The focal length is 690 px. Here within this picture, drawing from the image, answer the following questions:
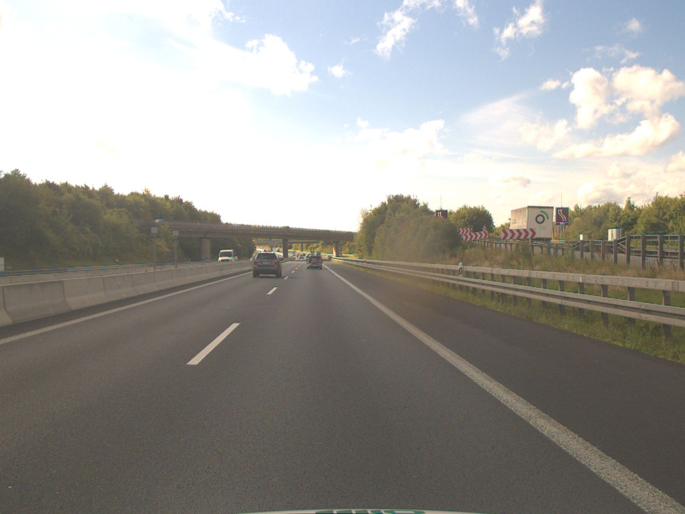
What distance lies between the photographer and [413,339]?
42.4ft

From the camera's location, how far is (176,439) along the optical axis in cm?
577

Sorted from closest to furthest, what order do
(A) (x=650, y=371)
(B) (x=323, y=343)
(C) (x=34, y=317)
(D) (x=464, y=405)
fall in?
(D) (x=464, y=405) → (A) (x=650, y=371) → (B) (x=323, y=343) → (C) (x=34, y=317)

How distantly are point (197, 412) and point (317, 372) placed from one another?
104 inches

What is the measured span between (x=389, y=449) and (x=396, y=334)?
8073 mm

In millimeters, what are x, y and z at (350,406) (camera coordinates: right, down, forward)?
(81, 1450, 7042)

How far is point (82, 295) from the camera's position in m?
19.3

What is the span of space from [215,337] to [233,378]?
14.0ft

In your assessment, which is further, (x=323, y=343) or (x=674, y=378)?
(x=323, y=343)

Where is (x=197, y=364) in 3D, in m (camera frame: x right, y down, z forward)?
(-2.05, 1.44, 9.71)

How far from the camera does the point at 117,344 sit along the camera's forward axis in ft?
38.3

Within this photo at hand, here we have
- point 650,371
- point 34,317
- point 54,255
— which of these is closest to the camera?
point 650,371

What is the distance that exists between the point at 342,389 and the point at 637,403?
320 centimetres

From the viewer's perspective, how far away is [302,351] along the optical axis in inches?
437

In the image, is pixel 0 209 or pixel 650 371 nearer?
pixel 650 371

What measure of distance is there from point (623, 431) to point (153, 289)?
23.6m

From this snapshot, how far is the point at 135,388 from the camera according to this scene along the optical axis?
26.1 ft

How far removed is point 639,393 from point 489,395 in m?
1.79

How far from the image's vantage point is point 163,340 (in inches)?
490

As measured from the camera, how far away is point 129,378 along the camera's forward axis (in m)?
8.67

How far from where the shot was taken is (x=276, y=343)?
1215 cm

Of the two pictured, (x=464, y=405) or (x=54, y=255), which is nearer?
(x=464, y=405)

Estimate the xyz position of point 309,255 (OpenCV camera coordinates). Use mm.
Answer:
(-3736, -218, 78945)
